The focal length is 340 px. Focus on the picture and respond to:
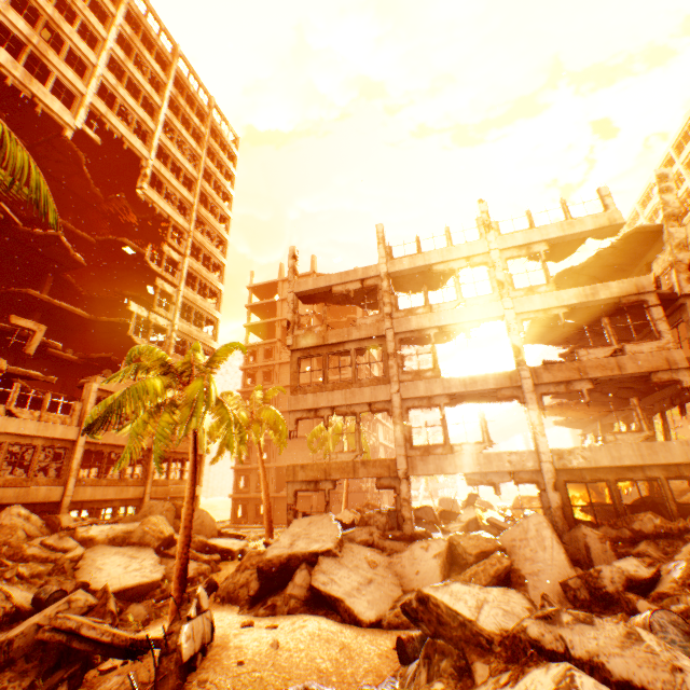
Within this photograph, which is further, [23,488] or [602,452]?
[23,488]

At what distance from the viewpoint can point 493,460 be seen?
12508 millimetres

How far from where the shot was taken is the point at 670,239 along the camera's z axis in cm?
1355

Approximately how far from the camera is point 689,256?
13.1 m

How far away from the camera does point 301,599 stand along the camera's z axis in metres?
9.42

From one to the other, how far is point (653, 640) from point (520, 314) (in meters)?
12.8

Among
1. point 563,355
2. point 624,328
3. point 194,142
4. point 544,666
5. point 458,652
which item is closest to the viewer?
point 544,666

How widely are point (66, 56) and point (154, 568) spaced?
29.7 m

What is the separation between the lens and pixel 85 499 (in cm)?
1852

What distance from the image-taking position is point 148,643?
7.25 m

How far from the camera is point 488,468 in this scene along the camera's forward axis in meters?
12.5

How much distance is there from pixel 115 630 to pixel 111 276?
3115 cm

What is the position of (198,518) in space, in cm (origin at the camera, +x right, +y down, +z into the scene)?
(-807, 955, 1905)

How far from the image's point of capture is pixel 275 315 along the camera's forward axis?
5169cm

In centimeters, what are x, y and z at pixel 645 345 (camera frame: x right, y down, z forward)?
(1077, 2, 1238)

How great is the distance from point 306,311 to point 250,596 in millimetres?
34665

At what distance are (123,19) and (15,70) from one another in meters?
13.1

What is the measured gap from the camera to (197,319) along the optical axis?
29531 millimetres

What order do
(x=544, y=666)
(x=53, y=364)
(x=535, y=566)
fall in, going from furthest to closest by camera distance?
(x=53, y=364), (x=535, y=566), (x=544, y=666)

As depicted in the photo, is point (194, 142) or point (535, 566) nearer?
point (535, 566)

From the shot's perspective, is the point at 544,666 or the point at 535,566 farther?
the point at 535,566

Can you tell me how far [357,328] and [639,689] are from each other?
555 inches

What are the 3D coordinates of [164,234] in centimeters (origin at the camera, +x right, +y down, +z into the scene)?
(-1594, -975, 3045)
